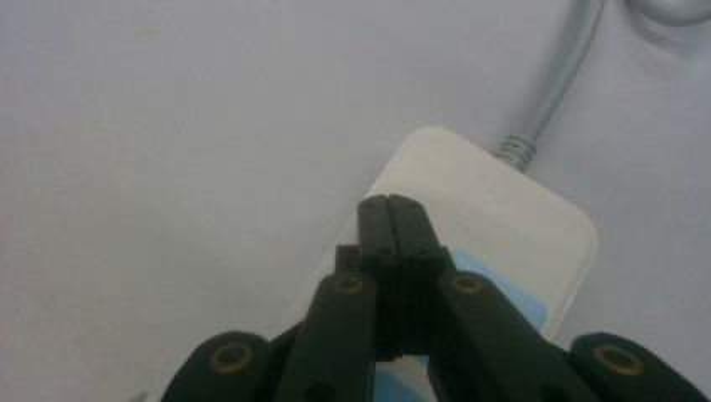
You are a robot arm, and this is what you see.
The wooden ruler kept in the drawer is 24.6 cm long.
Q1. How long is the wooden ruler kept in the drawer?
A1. The wooden ruler is 24.6 cm long.

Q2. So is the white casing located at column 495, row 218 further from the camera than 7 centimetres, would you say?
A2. Yes.

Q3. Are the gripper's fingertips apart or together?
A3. Together, so it's closed

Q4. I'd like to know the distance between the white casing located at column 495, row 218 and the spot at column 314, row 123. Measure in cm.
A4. 8.2

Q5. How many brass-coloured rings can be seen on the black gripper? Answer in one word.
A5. Four

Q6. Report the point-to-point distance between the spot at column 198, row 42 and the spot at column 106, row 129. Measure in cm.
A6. 5.4

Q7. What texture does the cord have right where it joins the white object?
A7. Ridged, with raised bands

